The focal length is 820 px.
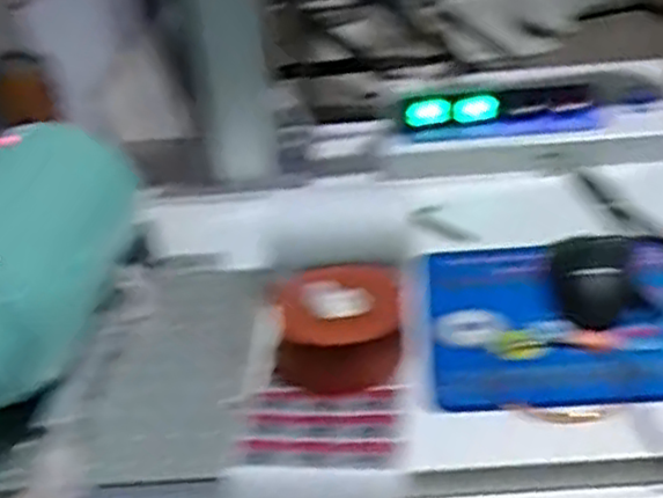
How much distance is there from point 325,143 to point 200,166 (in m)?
0.144

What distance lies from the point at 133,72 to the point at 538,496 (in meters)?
1.235

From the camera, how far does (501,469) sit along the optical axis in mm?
527

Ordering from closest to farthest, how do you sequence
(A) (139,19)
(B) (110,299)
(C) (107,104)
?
(B) (110,299)
(C) (107,104)
(A) (139,19)

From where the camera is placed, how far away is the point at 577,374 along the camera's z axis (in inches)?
22.50

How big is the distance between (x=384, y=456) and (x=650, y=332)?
0.230 metres

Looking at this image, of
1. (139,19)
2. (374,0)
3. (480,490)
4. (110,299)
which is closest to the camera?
(480,490)

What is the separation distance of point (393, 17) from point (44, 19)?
47.21 inches

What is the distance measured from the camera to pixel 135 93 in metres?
1.551

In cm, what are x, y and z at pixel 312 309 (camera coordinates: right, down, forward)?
(-1.3, 4.4, 59.4)

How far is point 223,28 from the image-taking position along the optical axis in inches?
36.22

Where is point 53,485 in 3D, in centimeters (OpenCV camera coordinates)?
(-17.7, 15.1, 53.4)

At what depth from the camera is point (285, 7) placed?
2.099 m

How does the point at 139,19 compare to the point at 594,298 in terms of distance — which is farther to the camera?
the point at 139,19

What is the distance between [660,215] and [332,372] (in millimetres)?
338

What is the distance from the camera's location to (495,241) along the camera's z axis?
76.0cm

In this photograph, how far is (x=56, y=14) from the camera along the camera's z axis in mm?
1504

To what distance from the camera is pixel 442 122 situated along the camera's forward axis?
0.884 metres

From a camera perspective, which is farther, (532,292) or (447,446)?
(532,292)

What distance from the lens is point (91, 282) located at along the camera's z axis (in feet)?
2.037

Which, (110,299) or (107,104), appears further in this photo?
(107,104)

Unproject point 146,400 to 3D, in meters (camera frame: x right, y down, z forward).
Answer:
(-0.132, 0.108, 0.594)

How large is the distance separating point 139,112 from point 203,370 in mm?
1038
